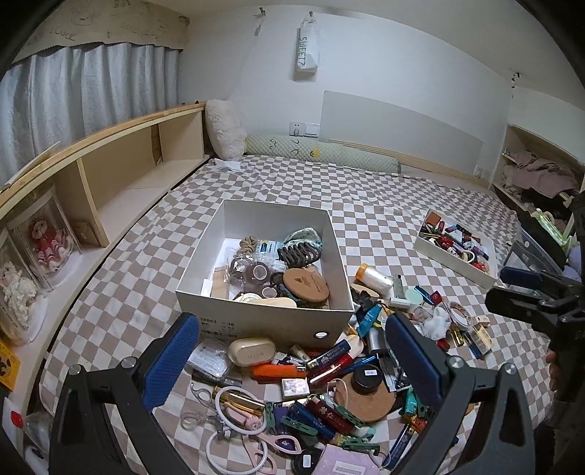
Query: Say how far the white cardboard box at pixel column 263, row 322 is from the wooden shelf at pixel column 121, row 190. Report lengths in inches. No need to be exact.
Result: 33 in.
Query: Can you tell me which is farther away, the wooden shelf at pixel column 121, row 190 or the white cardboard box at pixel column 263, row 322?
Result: The wooden shelf.
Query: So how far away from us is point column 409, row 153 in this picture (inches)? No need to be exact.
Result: 46 in.
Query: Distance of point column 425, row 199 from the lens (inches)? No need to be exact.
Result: 36 in.
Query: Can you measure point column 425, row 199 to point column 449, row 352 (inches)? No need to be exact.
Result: 31 in.
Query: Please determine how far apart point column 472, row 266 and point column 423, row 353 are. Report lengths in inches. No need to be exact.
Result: 26 in.
